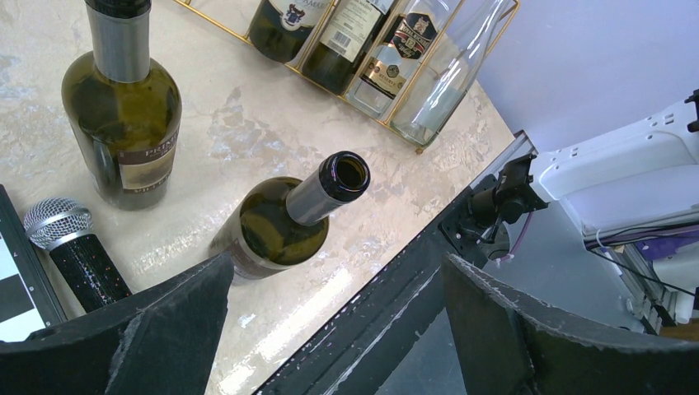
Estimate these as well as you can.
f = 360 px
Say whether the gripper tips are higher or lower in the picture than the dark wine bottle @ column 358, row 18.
Lower
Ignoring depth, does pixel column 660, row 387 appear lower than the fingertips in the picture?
Yes
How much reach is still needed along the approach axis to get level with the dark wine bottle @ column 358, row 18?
436 millimeters
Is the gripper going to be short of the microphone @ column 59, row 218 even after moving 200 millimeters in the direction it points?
No
